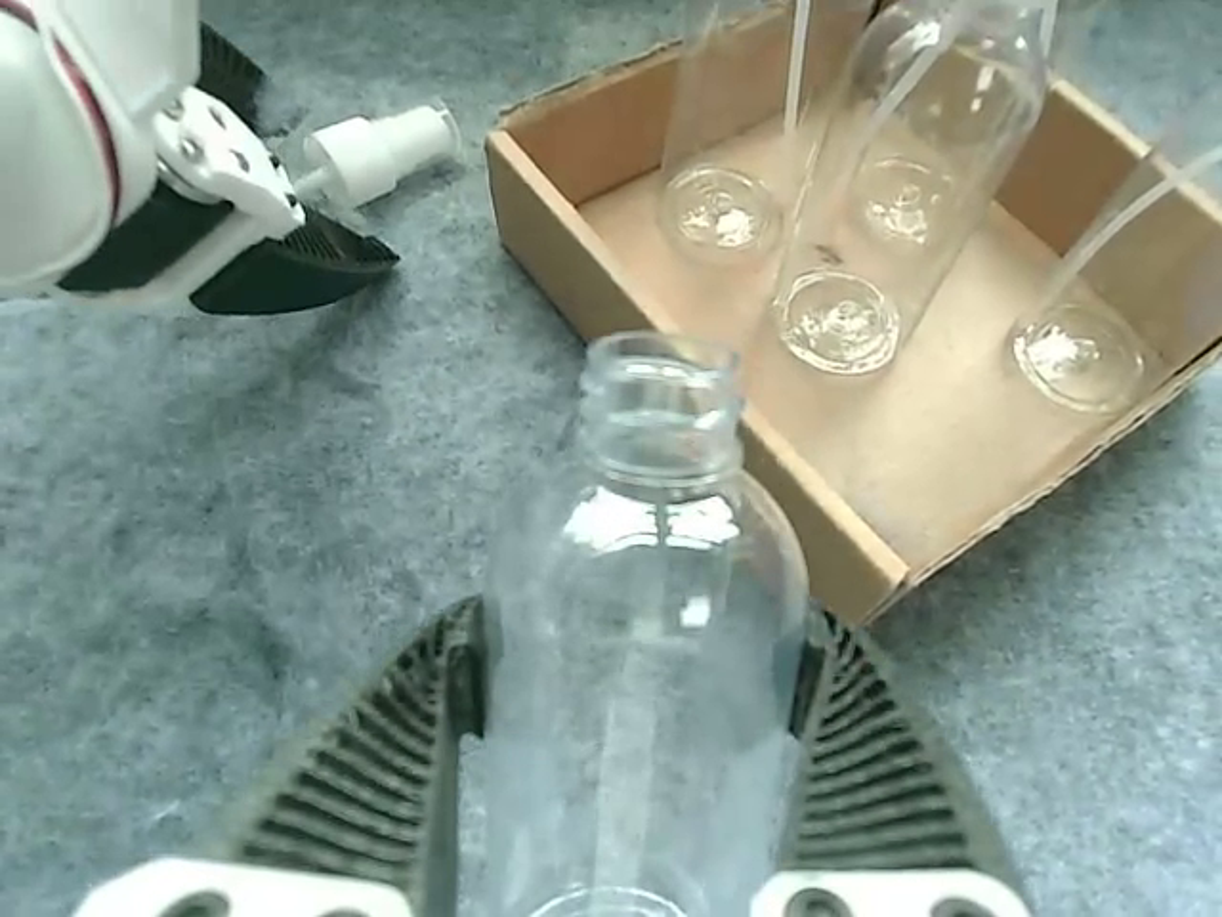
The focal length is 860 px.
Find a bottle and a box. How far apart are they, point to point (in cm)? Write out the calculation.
Bottle: pixel (646, 593), depth ≈ 10.8 cm
Box: pixel (892, 469), depth ≈ 23.2 cm
Offset in the image plane ≈ 7.0 cm
Depth offset = 23.2 − 10.8 = 12.4 cm
Distance = √(offset in the image plane² + depth offset²) = √(7.0² + 12.4²) = 14.2 cm
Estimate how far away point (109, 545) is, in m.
0.204
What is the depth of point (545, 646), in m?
0.111
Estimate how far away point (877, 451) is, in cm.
23.4
